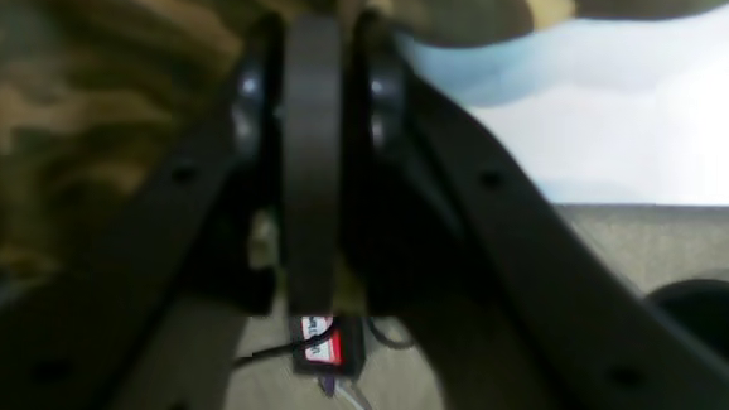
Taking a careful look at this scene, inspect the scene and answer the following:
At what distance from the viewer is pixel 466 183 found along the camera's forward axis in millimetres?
83

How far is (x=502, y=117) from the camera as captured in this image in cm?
16.6

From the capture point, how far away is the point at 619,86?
0.523 ft

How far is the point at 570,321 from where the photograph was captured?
0.065m

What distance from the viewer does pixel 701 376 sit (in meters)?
0.060

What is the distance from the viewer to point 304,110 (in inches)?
3.64

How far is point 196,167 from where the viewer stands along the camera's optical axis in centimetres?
8.6

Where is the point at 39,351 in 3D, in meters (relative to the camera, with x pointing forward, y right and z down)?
(0.059, -0.028, 0.012)

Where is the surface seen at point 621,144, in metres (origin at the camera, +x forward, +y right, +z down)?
(0.163, 0.060, -0.015)

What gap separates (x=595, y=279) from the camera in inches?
2.74

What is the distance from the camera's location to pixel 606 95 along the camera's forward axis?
0.160 metres
